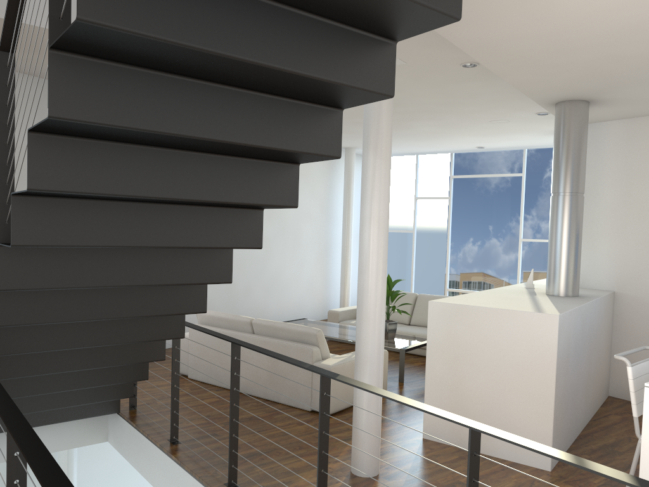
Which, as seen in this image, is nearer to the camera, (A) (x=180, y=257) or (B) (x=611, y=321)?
(A) (x=180, y=257)

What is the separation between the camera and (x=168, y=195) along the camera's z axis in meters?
1.81

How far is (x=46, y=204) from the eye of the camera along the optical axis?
1810mm

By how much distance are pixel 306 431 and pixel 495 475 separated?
1150 millimetres

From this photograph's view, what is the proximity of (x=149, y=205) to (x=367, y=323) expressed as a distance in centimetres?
128

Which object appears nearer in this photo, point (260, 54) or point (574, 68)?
point (260, 54)

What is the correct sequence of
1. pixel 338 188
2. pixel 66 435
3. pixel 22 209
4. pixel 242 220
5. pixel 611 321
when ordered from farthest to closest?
pixel 338 188 > pixel 611 321 > pixel 66 435 > pixel 242 220 > pixel 22 209

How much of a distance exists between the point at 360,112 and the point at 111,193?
4069 millimetres

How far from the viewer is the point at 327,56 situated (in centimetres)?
156

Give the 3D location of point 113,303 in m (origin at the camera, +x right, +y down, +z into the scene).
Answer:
(-0.92, 0.20, 2.44)

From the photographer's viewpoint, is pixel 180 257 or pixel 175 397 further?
pixel 175 397

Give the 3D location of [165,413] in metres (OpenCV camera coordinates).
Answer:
(-1.05, 1.03, 3.73)

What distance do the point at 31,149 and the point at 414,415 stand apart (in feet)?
9.97

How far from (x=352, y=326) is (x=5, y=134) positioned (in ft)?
13.6

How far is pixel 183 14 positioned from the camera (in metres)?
1.29

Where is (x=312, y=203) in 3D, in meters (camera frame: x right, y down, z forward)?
(-0.16, -0.74, 7.56)

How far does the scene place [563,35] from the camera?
264cm

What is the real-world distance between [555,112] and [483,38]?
60.1 inches

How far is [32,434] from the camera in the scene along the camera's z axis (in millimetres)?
1416

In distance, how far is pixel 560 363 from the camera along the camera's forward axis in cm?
305

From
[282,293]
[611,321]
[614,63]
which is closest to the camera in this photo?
[614,63]

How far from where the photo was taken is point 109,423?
3.89m

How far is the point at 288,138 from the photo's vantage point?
1785 mm
